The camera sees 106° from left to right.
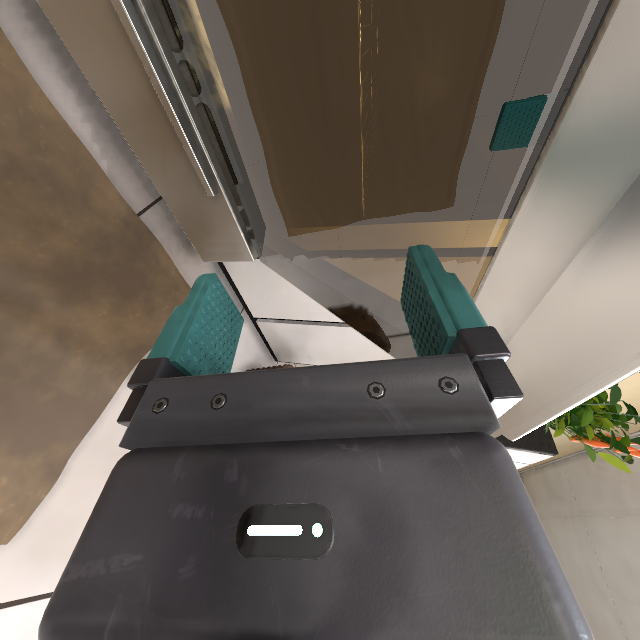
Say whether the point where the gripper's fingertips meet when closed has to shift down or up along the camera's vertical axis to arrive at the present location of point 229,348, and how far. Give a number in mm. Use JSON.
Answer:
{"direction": "down", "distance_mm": 32}

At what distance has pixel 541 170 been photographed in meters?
0.122

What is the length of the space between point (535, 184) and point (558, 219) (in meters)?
0.023

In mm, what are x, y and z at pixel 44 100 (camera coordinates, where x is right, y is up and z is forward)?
(-397, 317, 345)

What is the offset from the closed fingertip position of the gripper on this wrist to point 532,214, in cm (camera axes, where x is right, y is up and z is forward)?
(12.4, 4.3, 0.5)

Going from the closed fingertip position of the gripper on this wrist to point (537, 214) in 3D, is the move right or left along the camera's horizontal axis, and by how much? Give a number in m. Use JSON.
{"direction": "right", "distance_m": 0.125}

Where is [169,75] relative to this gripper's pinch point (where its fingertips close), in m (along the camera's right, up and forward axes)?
(-0.209, 0.328, 0.207)

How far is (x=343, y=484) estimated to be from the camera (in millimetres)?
49

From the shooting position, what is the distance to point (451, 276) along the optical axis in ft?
0.305

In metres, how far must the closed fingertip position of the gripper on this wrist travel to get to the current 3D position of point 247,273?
0.633

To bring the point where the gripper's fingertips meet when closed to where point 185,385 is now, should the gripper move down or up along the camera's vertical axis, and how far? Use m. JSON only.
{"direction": "down", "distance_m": 0.037}

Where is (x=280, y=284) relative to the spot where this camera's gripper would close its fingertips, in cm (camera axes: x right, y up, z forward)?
(-11.6, 9.0, 59.2)

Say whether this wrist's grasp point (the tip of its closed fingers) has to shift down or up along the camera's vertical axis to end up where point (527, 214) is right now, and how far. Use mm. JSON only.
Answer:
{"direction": "up", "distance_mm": 43}

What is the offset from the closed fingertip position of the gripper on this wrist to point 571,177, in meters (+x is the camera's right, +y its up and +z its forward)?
(0.125, 0.052, -0.014)

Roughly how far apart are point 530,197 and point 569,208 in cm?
1.8

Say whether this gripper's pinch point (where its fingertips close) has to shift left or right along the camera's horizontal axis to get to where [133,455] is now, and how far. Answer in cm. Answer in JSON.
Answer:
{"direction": "left", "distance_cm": 4.4}

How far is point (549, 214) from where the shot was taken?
0.130 meters

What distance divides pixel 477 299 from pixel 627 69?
0.131 m

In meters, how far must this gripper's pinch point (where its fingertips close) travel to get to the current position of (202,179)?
0.427

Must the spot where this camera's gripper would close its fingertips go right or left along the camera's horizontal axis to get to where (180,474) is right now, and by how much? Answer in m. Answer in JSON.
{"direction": "left", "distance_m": 0.029}
